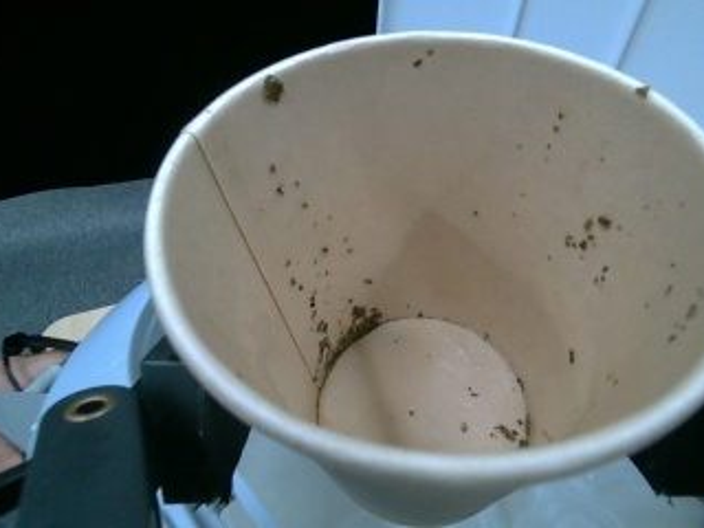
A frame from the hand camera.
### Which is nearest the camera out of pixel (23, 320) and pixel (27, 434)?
pixel (27, 434)

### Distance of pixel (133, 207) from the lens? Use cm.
around 151 cm

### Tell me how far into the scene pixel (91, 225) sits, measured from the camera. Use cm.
around 147 cm

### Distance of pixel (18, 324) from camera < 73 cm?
no

